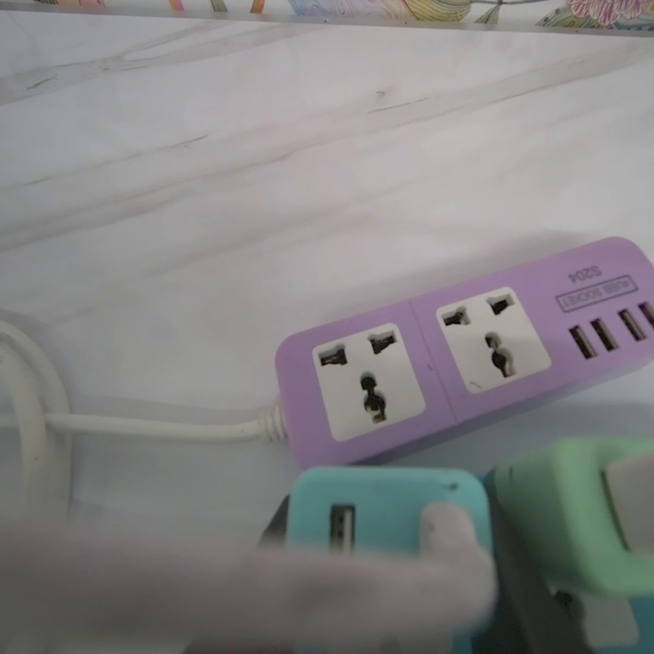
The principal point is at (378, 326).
In the camera frame (x forward, y left, z up), what are the coordinates of the adapter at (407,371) if the origin is placed at the point where the gripper's fingertips meet? Use inches.

(0.9, -0.4, 1.3)

